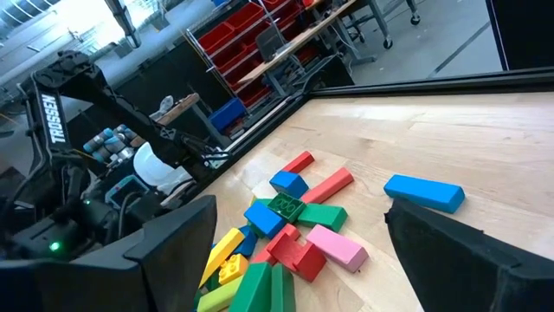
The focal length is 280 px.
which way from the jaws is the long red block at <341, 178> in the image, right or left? Right
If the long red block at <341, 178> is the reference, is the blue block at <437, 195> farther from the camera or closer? Closer
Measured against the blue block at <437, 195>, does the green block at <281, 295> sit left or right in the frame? Left
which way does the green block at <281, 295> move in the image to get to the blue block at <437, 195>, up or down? Up
